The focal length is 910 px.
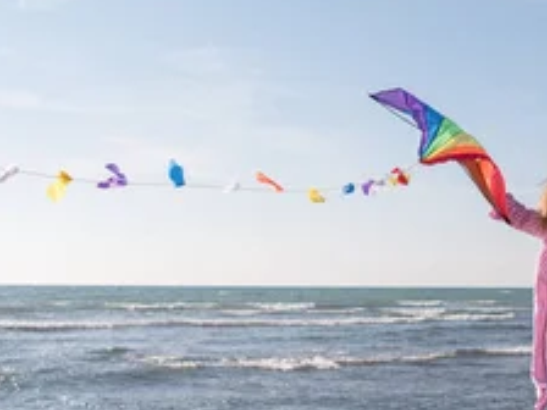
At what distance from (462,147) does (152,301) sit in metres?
60.4

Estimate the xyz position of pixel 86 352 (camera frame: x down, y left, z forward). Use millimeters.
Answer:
(3437, 4255, 21626)

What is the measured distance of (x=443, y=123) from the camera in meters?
4.19

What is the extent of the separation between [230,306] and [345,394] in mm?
41419

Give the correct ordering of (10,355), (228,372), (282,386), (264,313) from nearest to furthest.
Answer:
(282,386)
(228,372)
(10,355)
(264,313)

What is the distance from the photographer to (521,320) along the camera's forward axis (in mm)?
37831

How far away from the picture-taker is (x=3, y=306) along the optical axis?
4789cm

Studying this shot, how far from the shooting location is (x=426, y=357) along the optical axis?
1932 centimetres

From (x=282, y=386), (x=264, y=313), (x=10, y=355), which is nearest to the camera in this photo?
(x=282, y=386)

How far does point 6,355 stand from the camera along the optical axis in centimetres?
2123

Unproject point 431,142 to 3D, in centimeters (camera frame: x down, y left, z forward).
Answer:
(-29, -74, 419)

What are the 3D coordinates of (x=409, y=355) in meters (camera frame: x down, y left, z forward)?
(3.40, -3.07, 20.18)

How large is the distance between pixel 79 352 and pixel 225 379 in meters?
7.14

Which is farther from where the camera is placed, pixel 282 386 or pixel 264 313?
pixel 264 313

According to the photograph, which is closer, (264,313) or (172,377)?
(172,377)

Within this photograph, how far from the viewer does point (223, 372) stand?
55.1ft

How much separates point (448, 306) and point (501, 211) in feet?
178

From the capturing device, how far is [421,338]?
26413 mm

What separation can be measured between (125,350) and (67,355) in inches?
74.0

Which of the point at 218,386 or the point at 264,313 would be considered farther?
the point at 264,313

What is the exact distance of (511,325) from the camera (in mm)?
33445

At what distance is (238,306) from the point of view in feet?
178

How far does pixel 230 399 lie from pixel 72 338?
15242 mm
